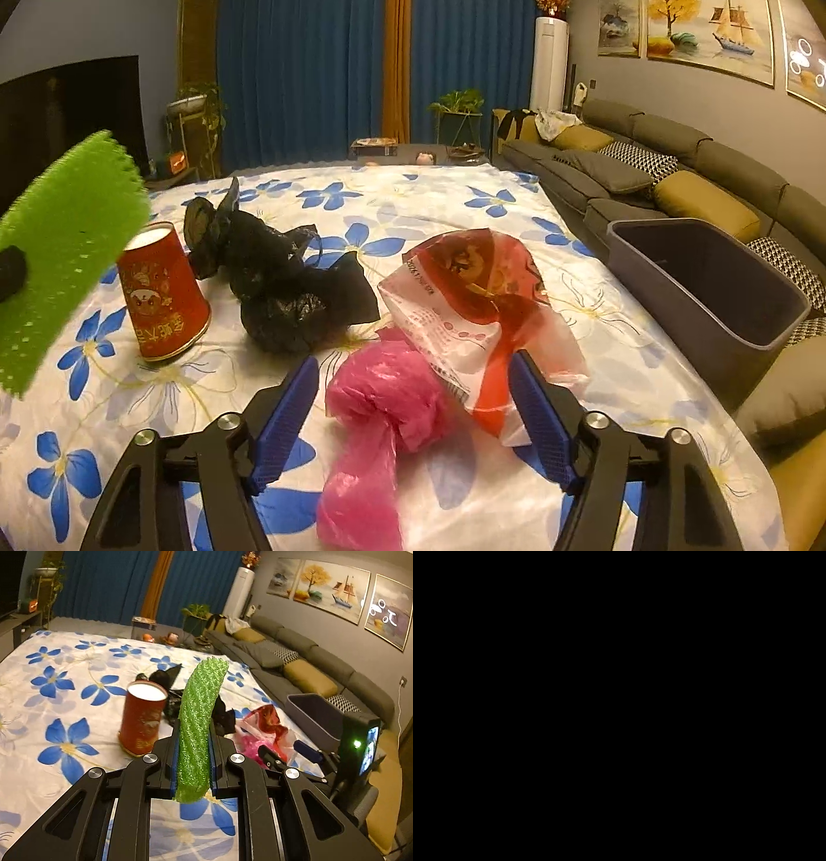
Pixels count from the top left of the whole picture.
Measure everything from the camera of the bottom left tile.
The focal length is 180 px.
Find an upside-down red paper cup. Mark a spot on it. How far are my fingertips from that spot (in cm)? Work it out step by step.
Where the fingertips would meet: at (194, 727), depth ≈ 13.1 cm
Upside-down red paper cup: at (142, 720), depth ≈ 20.6 cm
Forward = object depth − fingertip depth = 20.6 − 13.1 = 7.5 cm
Right of the fingertips ≈ -6.3 cm
Down from the fingertips ≈ 1.3 cm
Straight-line distance = √(forward² + right² + down²) = √(7.5² + (-6.3)² + 1.3²) = 9.9 cm
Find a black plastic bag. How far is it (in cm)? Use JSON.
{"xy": [167, 682], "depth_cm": 27.1}
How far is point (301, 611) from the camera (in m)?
2.180
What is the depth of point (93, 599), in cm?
251.8
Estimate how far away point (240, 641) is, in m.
2.260
